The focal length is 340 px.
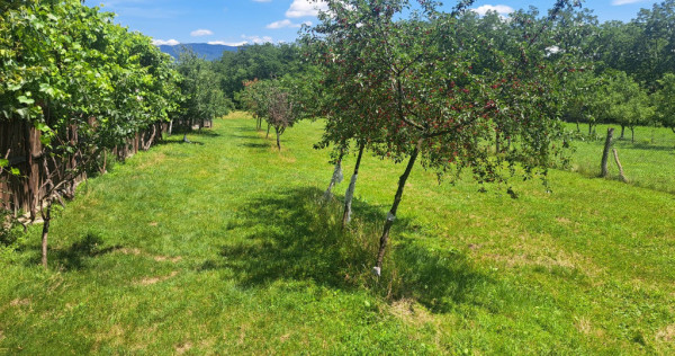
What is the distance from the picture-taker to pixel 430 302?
280 inches

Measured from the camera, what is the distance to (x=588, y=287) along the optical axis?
324 inches

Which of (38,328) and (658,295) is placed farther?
(658,295)

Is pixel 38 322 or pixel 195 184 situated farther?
pixel 195 184

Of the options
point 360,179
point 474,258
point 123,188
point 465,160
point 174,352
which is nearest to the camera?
point 174,352

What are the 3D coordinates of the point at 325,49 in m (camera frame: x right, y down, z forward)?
(-0.29, -3.16, 8.21)

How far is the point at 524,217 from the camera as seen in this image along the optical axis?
1321cm

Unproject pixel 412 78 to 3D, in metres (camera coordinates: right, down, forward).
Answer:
(1.63, -2.17, 7.29)

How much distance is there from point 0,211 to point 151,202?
14.5 ft

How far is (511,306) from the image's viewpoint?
7.13m

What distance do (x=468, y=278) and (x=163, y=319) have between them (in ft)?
21.9

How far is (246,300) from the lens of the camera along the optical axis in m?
6.70

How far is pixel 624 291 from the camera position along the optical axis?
813 cm

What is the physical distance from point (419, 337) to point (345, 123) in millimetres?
4635

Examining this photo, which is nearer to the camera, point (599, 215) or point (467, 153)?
point (467, 153)

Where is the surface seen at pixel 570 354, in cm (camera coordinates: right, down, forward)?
(405, 305, 581)

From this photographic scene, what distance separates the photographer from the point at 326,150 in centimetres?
3036

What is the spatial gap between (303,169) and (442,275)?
47.2ft

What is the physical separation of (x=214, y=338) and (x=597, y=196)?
58.2ft

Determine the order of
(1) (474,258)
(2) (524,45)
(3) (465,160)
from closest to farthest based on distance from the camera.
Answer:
(2) (524,45) < (3) (465,160) < (1) (474,258)

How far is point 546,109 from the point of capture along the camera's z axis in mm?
6512

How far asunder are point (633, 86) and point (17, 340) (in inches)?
2391

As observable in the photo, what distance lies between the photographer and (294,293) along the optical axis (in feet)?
23.0
